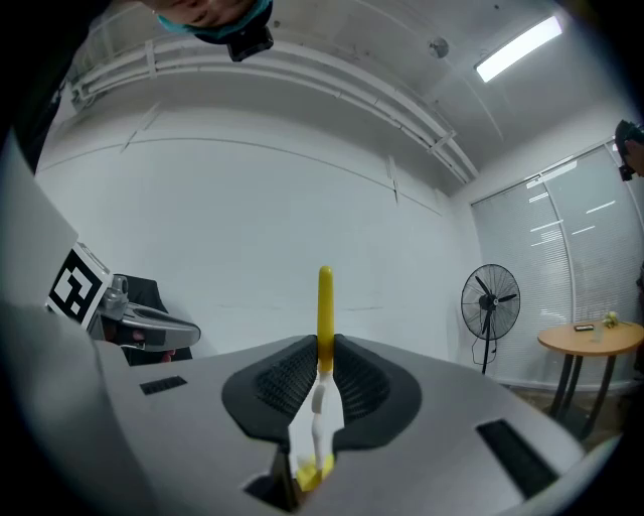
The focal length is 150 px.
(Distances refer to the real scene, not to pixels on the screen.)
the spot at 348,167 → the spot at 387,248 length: 78.8 cm
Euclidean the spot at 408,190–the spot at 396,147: 82.3 cm
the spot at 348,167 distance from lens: 123.5 cm
